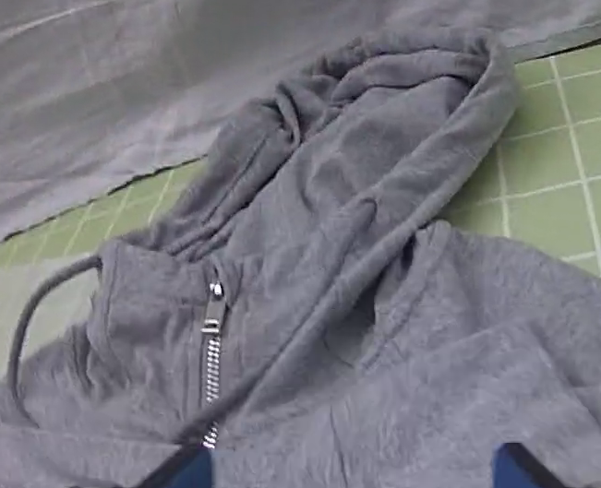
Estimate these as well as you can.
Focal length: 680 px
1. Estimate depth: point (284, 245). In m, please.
~0.311 m
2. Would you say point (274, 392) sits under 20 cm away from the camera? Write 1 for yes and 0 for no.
0
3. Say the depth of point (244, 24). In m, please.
~0.443 m
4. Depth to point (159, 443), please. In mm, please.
~274 mm
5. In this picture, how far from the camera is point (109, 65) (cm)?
~48.8 cm
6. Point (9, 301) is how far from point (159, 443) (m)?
~0.254 m
